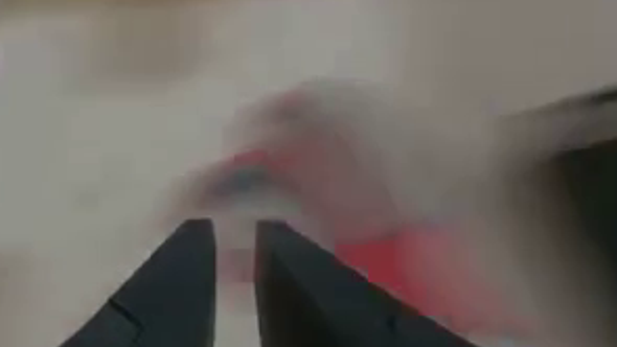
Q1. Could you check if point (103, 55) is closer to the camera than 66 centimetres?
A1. Yep

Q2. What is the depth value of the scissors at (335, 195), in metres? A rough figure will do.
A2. 0.24 metres

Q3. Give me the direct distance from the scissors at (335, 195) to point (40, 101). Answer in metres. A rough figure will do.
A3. 0.12 metres

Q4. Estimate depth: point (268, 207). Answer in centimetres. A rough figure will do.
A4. 23 centimetres

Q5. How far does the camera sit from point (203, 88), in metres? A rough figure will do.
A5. 0.26 metres

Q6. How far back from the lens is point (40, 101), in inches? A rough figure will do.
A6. 10 inches

